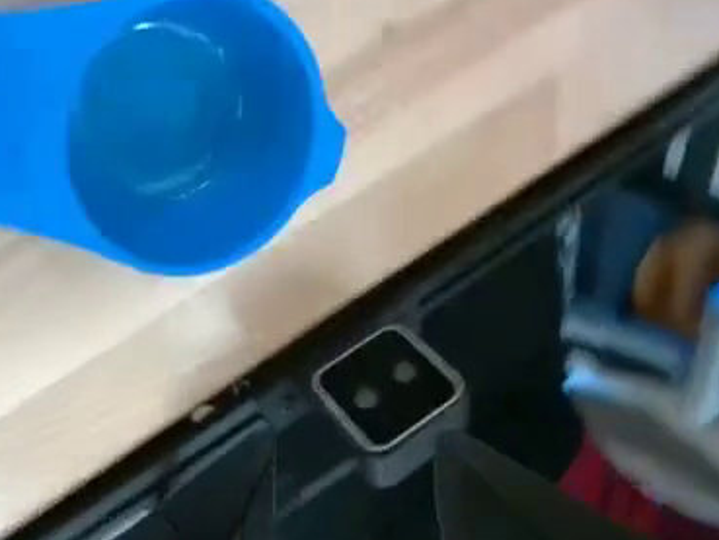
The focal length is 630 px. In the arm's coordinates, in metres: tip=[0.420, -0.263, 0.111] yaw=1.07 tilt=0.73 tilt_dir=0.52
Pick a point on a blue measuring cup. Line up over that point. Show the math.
Blue measuring cup: pixel (113, 123)
Where the gripper would land: (159, 273)
Offset right in the image ≈ 0.006 m (measured parallel to the ground, though from here the point appears left of the landing spot)
Offset up in the image ≈ 0.027 m
Image right, in the arm's axes = (cos(yaw), sin(yaw)) = (cos(1.07), sin(1.07)) = (0.480, 0.877)
Image up, in the arm's axes = (-sin(yaw), cos(yaw)) = (-0.877, 0.480)
Move = offset right × image right + offset up × image up = 0.006 × (0.480, 0.877) + 0.027 × (-0.877, 0.480) = (-0.021, 0.018) m
New position = tip + move = (0.420, -0.263) + (-0.021, 0.018) = (0.399, -0.245) m
Length of the move = √((-0.021)² + 0.018²) = 0.028 m
Lined up already (within 0.02 m)? 0.028 ≥ 0.02, so no
